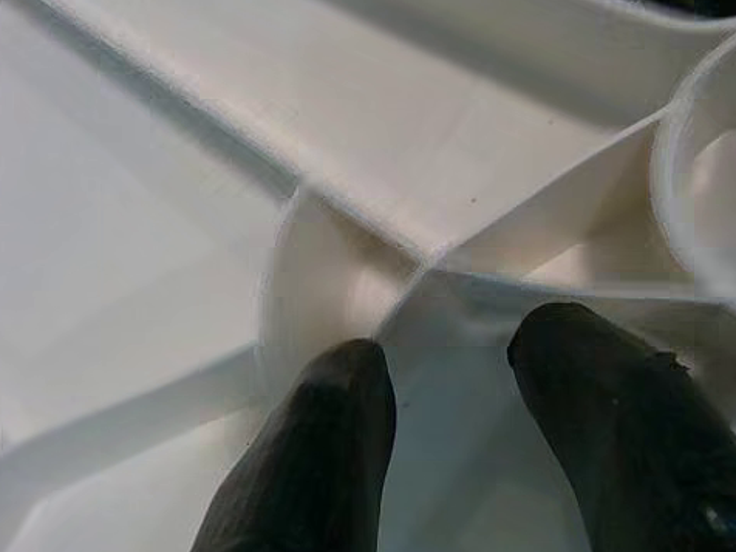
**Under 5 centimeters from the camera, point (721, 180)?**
No

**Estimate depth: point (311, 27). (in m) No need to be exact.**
0.15

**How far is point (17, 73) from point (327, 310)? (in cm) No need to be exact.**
14

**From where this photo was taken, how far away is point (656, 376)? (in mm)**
69

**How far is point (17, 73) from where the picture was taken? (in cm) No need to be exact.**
19

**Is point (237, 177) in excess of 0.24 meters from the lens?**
No

